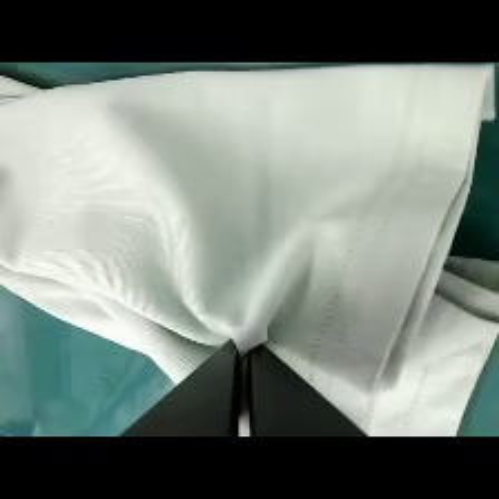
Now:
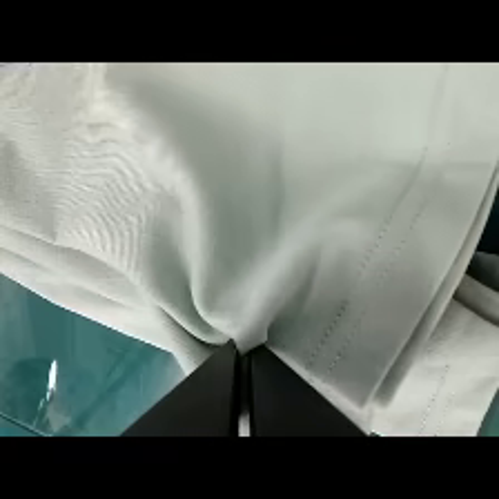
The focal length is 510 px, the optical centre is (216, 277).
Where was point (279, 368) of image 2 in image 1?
on the gripper
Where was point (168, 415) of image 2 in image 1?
on the gripper
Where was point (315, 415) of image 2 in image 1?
on the gripper
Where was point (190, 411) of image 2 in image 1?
on the gripper
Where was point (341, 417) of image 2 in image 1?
on the gripper
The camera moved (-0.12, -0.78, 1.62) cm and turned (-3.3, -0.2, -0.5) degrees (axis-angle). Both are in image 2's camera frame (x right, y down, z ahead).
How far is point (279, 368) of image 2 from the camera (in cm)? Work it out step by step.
Same point in image 1: it moves with the camera, so can't triangulate
Depth by eye ≈ 14.4 cm
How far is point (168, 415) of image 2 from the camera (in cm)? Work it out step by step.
Same point in image 1: it moves with the camera, so can't triangulate
Depth by eye ≈ 11.2 cm
